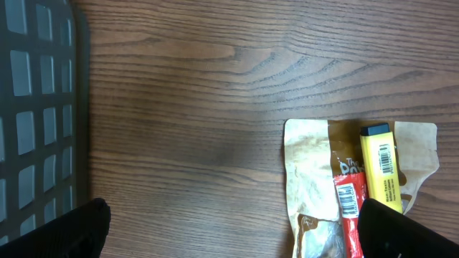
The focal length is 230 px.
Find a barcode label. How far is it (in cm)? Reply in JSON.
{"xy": [384, 153], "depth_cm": 20.3}
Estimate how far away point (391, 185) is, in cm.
20.6
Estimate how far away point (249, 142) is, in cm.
24.6
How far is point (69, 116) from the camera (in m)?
0.193
